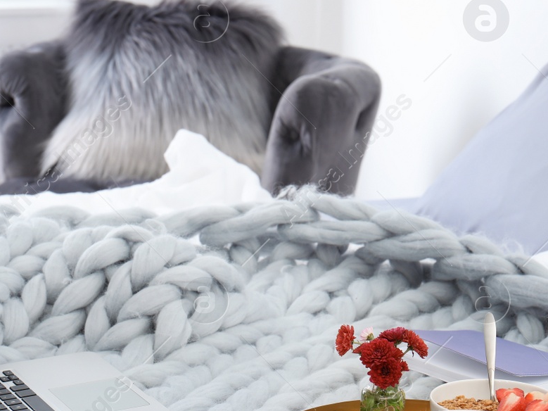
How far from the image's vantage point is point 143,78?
9.14ft

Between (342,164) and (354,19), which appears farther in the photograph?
(354,19)

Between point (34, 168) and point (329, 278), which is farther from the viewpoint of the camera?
point (34, 168)

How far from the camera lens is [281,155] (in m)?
2.65

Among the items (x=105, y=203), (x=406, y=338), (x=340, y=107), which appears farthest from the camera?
(x=340, y=107)

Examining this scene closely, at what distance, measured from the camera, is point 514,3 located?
2675mm

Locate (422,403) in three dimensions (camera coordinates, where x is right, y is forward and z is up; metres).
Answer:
(0.14, 0.99, -0.19)

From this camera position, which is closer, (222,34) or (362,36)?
(222,34)

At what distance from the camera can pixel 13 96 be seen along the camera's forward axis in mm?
2920

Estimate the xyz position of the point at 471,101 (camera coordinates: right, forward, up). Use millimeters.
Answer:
(567, 2916, 298)

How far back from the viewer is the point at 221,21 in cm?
289

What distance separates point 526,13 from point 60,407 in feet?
6.42

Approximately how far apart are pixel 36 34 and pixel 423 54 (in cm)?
131

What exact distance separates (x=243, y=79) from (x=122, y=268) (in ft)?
5.77

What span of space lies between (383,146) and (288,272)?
221 cm

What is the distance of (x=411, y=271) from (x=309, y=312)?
0.50ft

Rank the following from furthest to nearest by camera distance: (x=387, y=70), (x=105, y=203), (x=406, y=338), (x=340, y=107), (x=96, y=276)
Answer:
(x=387, y=70)
(x=340, y=107)
(x=105, y=203)
(x=96, y=276)
(x=406, y=338)

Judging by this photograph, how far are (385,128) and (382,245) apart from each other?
2177 millimetres

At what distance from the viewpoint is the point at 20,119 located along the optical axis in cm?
289

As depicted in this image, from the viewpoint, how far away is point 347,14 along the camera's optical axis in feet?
12.1

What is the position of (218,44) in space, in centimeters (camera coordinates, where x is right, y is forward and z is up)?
(-15, 286, 45)

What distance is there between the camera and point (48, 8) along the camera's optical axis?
3.48 metres

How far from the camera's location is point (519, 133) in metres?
1.86
